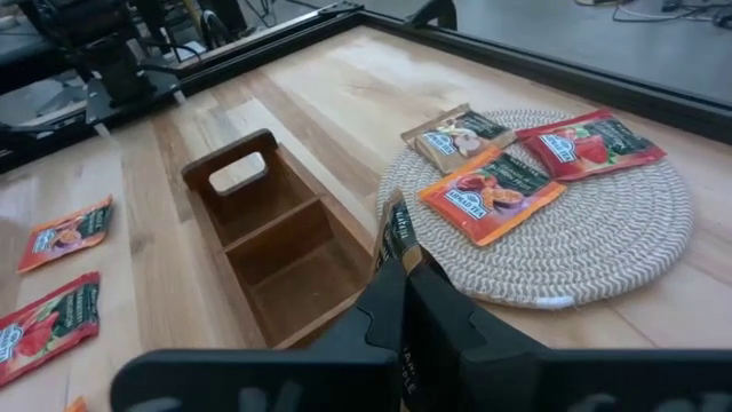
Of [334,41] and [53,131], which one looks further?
[334,41]

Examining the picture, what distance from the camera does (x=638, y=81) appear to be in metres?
0.306

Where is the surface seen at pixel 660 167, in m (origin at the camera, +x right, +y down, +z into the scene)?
(0.195, -0.027, 0.246)

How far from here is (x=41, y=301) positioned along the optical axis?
0.904 ft

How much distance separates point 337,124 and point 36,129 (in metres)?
0.402

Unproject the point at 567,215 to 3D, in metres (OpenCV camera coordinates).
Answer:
(0.125, 0.005, 0.232)

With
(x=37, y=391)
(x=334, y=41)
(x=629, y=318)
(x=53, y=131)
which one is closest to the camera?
(x=629, y=318)

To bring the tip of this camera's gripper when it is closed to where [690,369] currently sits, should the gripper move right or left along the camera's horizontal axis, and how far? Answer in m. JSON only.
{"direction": "right", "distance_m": 0.021}

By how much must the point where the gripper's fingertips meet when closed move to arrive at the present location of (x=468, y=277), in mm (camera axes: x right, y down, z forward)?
(47, 21, 104)

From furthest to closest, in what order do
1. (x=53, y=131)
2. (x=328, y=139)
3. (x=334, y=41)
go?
(x=334, y=41) > (x=53, y=131) > (x=328, y=139)

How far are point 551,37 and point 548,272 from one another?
272.6cm

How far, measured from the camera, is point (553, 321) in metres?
0.194

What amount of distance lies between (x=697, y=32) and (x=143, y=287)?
2900 mm

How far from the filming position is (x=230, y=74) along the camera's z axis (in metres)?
0.549

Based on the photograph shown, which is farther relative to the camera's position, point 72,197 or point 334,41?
point 334,41

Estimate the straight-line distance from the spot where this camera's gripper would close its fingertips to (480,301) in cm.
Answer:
11.9

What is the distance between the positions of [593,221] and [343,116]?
0.859 feet

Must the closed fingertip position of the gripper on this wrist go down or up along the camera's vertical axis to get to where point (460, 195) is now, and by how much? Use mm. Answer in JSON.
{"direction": "up", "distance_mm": 27}

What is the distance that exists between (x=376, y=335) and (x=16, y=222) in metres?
0.471

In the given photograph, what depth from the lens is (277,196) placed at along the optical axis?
292mm

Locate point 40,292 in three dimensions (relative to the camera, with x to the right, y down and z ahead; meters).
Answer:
(-0.256, 0.066, 0.289)

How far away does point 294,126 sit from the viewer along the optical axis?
1.326ft

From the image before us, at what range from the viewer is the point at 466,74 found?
0.412m

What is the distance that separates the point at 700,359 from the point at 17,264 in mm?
443

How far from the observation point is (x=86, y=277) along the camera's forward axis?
287 mm

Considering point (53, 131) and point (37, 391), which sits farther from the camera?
point (53, 131)

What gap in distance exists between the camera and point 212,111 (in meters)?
0.478
